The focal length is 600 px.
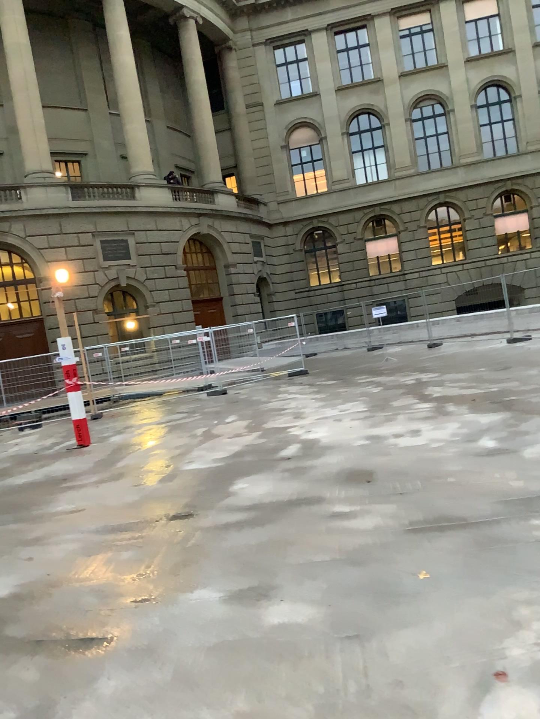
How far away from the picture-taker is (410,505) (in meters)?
4.41

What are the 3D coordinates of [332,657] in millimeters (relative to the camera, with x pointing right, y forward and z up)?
(270, 2547, -1307)

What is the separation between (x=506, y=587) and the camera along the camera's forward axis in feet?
9.66

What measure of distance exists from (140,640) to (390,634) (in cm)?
124

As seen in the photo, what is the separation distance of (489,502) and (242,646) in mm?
2242

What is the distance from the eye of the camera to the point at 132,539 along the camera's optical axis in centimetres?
463

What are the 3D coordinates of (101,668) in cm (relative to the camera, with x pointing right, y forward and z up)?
(-78, 277, -147)

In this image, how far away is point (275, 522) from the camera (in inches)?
177

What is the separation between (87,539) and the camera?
15.7ft

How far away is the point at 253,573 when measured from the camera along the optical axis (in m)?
3.58

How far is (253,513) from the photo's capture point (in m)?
4.80

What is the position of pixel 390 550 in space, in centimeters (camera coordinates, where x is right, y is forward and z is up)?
(74, 361, -120)

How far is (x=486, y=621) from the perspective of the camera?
104 inches

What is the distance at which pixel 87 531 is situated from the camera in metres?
5.00
